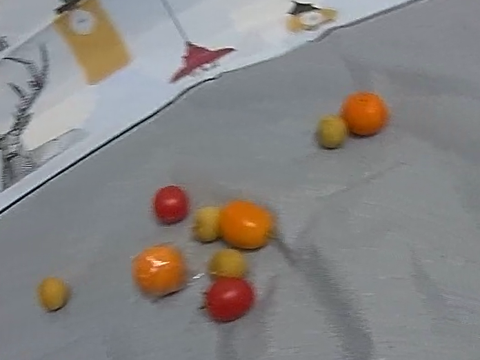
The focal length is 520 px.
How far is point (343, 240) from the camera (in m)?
0.364
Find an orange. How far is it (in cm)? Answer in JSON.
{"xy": [363, 113], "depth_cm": 41.2}
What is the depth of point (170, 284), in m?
0.379
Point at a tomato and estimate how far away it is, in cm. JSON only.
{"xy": [230, 297], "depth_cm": 35.0}
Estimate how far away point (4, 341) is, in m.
0.411
